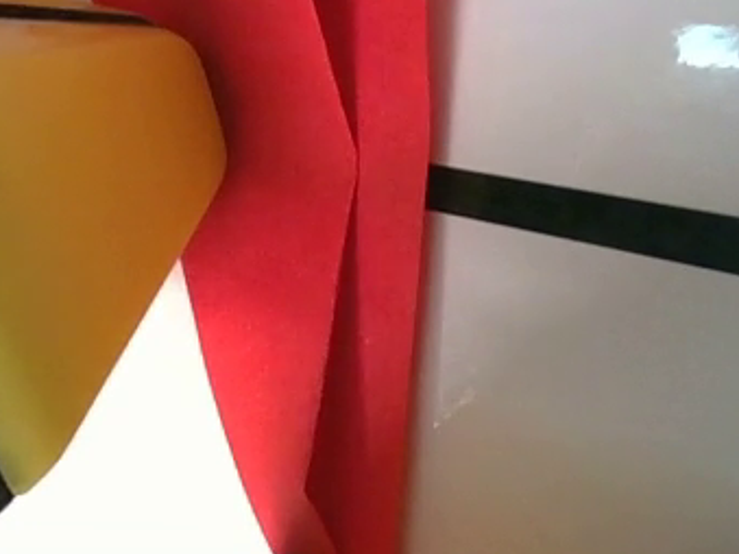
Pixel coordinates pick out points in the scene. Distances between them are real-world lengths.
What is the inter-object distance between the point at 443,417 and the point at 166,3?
0.05m

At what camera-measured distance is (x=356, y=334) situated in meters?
0.08

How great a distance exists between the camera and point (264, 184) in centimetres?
8.4

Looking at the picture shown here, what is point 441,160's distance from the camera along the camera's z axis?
0.245 feet

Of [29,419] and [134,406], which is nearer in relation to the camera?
[29,419]

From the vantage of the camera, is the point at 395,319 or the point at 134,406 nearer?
the point at 395,319

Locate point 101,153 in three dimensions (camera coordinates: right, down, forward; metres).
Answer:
(-0.022, -0.010, 0.068)

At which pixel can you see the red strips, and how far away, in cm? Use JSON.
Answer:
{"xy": [291, 199], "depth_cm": 8.2}

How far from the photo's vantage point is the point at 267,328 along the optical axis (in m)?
0.09

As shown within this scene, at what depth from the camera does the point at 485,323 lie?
2.98 inches

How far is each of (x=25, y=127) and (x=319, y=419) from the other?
0.04m

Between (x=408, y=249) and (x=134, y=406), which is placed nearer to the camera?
(x=408, y=249)

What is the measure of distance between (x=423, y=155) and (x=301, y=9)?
0.055 ft

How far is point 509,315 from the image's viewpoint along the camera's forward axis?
0.07 metres

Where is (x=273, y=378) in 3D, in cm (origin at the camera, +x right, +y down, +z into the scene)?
(-1.0, 1.0, 8.8)

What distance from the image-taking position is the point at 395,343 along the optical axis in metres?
0.08

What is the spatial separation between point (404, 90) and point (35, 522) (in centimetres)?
10.1

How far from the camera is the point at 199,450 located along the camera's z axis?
104 millimetres
